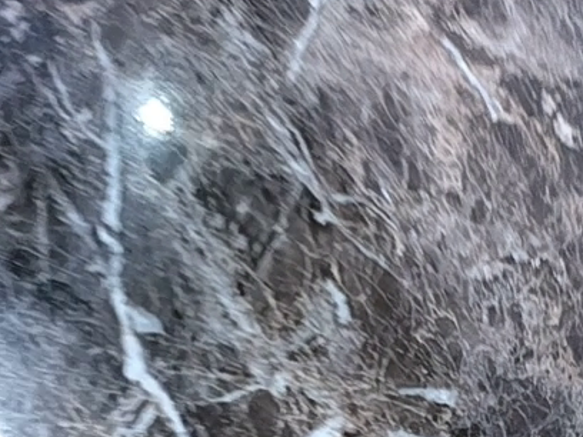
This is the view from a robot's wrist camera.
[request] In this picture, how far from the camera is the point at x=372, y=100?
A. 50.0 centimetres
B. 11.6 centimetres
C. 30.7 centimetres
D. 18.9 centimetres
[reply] D
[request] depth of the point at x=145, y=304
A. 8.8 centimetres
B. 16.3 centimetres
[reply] B
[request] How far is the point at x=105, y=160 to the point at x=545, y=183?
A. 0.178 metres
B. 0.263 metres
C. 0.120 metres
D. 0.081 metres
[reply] A
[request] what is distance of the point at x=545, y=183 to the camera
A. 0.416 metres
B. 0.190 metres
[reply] B
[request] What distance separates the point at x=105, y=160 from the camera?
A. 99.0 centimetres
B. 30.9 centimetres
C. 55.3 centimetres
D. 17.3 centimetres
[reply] D
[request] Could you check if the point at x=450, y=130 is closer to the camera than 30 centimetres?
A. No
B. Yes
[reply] B
